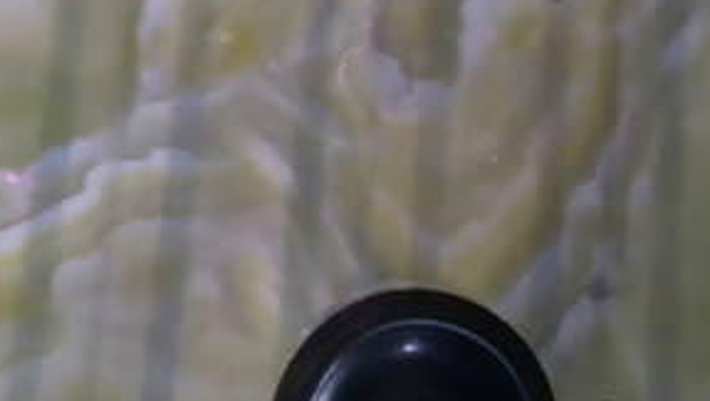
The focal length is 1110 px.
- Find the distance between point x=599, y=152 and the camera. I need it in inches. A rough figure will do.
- 14 inches.
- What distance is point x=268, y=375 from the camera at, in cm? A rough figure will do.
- 36 centimetres.
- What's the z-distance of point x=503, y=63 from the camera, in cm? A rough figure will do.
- 37 centimetres.
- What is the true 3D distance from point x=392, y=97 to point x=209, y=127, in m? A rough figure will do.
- 0.06 metres.
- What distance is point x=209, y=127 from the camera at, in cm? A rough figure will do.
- 37 centimetres.
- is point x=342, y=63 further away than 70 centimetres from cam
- No.
